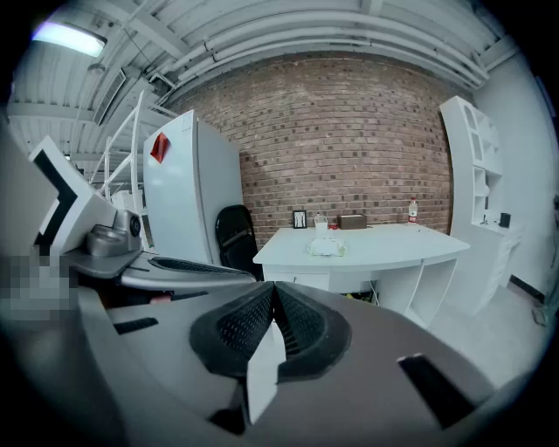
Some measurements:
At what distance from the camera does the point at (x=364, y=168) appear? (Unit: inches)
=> 35.4 in.
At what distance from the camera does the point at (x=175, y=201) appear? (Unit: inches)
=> 23.4 in.
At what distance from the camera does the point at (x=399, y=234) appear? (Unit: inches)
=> 26.1 in.
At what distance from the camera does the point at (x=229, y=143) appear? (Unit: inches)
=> 34.6 in.
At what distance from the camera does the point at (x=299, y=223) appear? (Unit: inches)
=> 41.6 in.
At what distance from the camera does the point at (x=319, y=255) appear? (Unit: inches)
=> 22.0 in.
